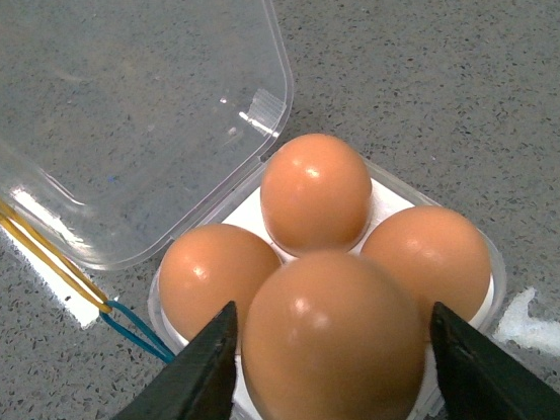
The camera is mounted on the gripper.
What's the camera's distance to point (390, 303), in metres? Point (390, 303) appears at a camera distance of 0.077 m.
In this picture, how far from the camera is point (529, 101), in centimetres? Point (529, 101) appears at a camera distance of 19.9 cm.
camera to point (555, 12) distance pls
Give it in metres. Point (555, 12) is at a depth of 0.229 m.
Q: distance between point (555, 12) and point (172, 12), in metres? The direct distance between point (555, 12) and point (172, 12) works out to 0.240 m.
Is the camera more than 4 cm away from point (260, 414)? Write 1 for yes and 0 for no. 1
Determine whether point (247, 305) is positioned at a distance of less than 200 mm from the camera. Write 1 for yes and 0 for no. 1
